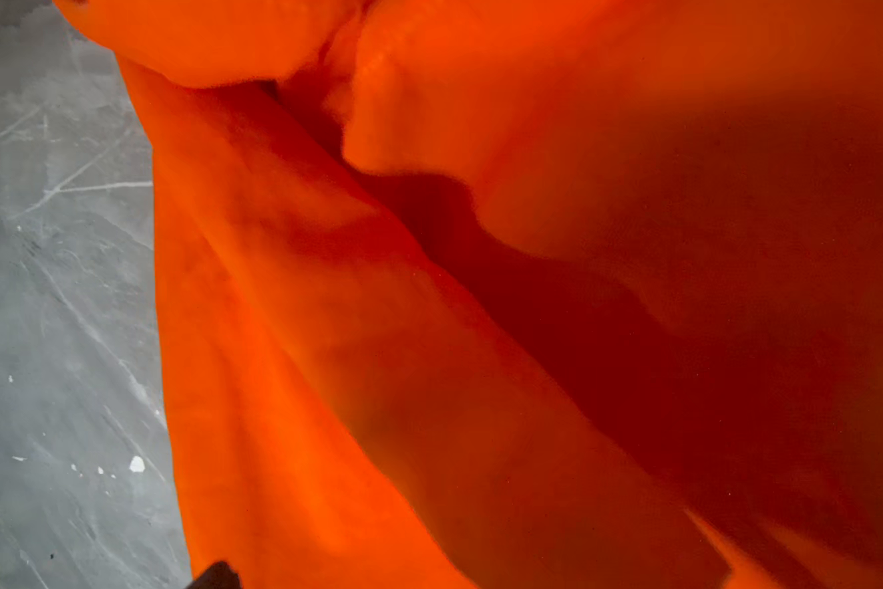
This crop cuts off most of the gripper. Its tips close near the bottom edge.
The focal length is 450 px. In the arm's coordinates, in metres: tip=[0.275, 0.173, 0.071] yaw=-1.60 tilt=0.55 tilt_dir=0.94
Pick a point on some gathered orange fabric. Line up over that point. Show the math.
Gathered orange fabric: at (602, 252)
Going straight down, the gripper lands at: (511, 462)
Error right in the image ≈ 0.026 m
Error up in the image ≈ 0.064 m
Image right, in the arm's axes = (cos(yaw), sin(yaw)) = (cos(-1.60), sin(-1.60)) = (-0.029, -1.000)
Image up, in the arm's axes = (-sin(yaw), cos(yaw)) = (1.000, -0.029)
Move = error right × image right + error up × image up = 0.026 × (-0.029, -1.000) + 0.064 × (1.000, -0.029) = (0.063, -0.028) m
Target = tip + move = (0.275, 0.173) + (0.063, -0.028) = (0.338, 0.145) m
Length of the move = √(0.063² + (-0.028)²) = 0.069 m
Lined up to begin with (within 0.02 m)? 0.069 ≥ 0.02, so no
